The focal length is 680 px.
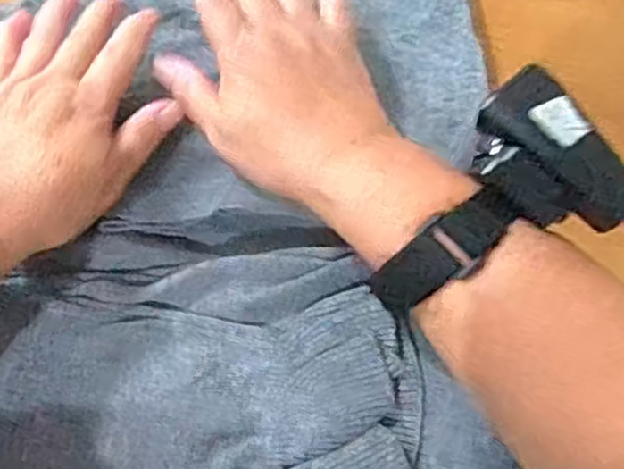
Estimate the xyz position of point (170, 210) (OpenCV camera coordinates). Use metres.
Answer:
(-0.073, -0.012, 0.341)

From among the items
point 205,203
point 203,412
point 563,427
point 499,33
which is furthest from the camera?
point 499,33

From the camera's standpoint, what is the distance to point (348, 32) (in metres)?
0.358

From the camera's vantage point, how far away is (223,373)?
31.5 centimetres

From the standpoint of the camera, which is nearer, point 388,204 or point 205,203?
point 388,204

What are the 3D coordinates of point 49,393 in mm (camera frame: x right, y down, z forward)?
(-124, 75, 298)

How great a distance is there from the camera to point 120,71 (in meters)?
0.327

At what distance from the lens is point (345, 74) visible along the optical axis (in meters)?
0.336

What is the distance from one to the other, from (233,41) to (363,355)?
162 millimetres

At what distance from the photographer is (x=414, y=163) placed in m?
0.296

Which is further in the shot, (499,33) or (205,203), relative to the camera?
(499,33)

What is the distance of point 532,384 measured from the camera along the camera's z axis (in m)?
0.267

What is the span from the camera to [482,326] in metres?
0.274

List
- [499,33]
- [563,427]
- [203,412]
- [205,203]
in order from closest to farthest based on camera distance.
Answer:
[563,427], [203,412], [205,203], [499,33]

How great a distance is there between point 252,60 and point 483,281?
0.485 ft

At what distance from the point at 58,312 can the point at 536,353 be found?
20.7 centimetres

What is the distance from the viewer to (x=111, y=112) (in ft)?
1.039

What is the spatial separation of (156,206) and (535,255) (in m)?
0.176

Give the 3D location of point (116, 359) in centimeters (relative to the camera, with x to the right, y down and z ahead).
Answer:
(-9.4, 6.0, 31.0)

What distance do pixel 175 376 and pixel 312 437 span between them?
0.069 m

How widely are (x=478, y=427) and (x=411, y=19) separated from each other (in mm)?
227

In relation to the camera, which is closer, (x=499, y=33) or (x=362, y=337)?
(x=362, y=337)

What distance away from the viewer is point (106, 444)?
29.7 centimetres
